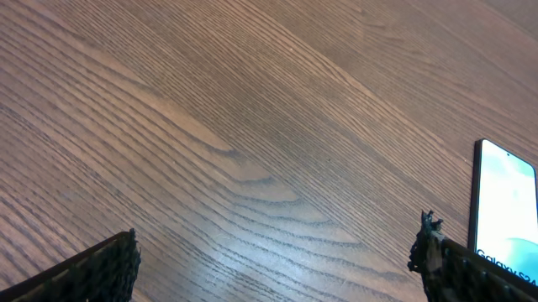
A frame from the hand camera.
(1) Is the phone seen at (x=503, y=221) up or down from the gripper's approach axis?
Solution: Down
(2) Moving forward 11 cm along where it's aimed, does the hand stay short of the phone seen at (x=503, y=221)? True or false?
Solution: True
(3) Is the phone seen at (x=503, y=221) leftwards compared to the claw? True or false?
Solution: False
